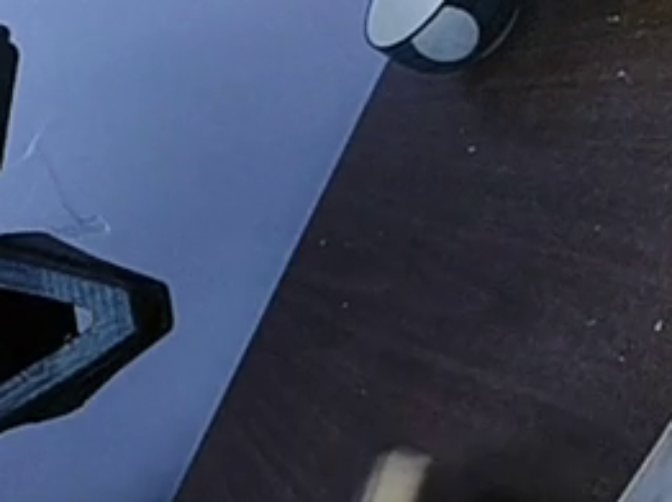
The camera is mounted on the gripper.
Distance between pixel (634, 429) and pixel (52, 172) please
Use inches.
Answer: about 18.9 inches
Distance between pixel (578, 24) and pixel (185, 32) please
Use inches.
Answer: about 12.9 inches
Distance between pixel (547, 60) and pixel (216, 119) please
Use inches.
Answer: about 11.7 inches
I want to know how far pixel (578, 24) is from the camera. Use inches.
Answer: about 19.0 inches
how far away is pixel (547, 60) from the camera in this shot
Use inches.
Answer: about 19.5 inches
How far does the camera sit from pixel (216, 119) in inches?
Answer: about 27.4 inches
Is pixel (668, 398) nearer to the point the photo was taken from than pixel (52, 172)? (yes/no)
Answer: yes
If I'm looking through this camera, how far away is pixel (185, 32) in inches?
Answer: about 26.6 inches
